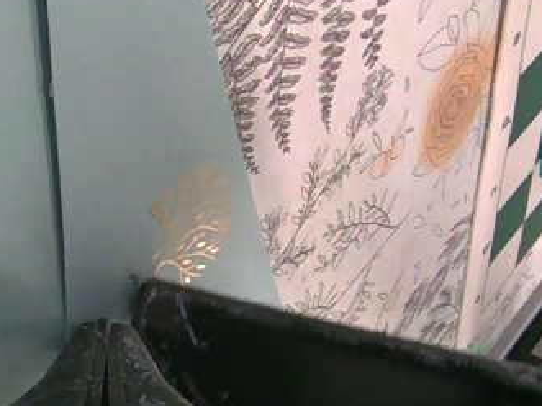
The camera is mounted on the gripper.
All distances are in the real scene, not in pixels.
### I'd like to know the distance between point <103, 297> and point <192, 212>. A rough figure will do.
3 cm

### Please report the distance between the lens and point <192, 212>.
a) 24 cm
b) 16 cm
b) 16 cm

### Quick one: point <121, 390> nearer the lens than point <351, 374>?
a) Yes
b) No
a) Yes

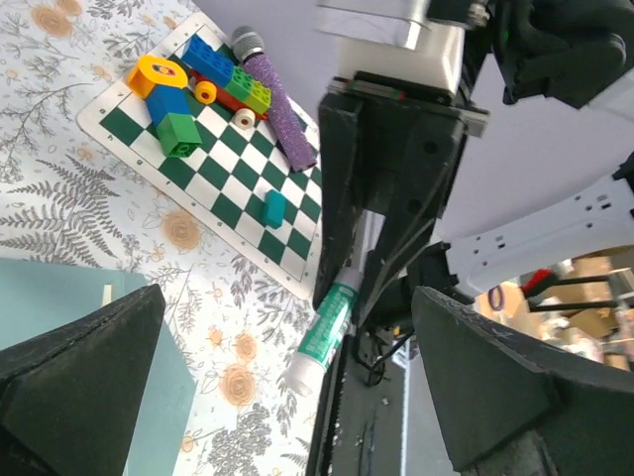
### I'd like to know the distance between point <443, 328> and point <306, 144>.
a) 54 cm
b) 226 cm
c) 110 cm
a) 54 cm

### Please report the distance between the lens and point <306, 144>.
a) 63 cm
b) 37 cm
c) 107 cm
a) 63 cm

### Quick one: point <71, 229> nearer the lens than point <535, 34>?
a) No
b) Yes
a) No

